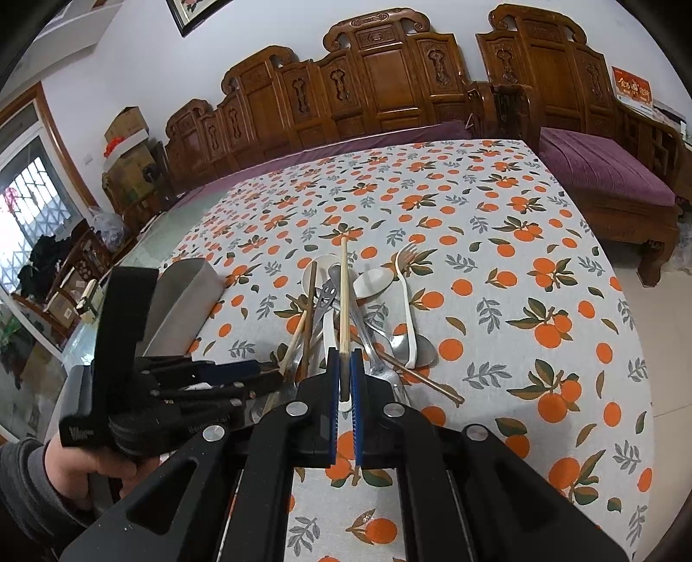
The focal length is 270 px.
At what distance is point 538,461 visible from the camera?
120mm

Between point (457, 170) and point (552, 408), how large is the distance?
0.408 meters

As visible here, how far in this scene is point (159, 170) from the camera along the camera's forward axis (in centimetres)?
150.5

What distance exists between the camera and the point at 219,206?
2.220ft

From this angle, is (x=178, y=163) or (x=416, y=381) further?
(x=178, y=163)

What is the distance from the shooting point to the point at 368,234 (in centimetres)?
34.9

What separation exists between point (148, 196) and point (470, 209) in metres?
2.141

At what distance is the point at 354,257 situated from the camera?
1.074ft

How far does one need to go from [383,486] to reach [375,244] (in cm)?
26.9

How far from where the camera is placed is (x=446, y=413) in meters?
0.173

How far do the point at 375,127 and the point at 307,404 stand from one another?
1.298 meters

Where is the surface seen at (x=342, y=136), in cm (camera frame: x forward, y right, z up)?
(116.4, -1.1, 77.2)

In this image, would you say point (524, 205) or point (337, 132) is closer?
point (524, 205)

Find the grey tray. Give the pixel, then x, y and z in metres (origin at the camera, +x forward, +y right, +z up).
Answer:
(182,303), at (0.302, -0.211, -0.015)

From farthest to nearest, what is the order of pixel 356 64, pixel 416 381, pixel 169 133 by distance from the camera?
1. pixel 169 133
2. pixel 356 64
3. pixel 416 381

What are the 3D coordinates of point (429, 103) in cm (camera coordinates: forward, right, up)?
(92.8, 38.0, 83.9)

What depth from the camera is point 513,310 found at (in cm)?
20.9

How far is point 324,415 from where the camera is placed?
0.080 metres
